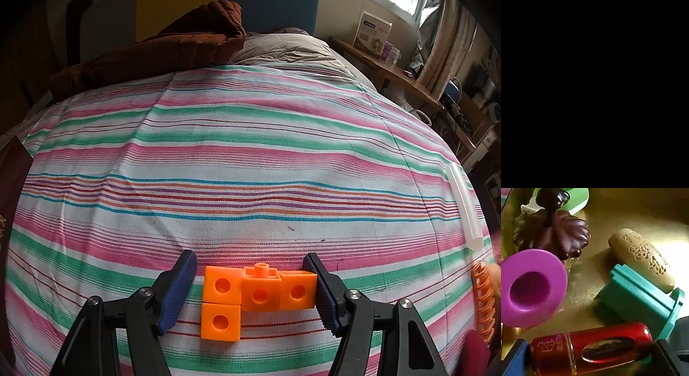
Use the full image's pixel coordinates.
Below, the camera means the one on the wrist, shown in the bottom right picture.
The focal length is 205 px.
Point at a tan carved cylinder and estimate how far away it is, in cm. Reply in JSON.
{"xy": [642, 260], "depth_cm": 16.9}
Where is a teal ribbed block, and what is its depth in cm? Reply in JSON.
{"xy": [640, 303], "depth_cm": 14.0}
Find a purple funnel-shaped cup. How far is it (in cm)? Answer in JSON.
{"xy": [527, 288], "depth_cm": 13.6}
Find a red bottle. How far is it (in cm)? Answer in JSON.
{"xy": [592, 349], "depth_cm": 10.2}
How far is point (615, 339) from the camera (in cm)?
10.3
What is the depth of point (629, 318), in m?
0.155
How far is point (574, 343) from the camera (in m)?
0.103
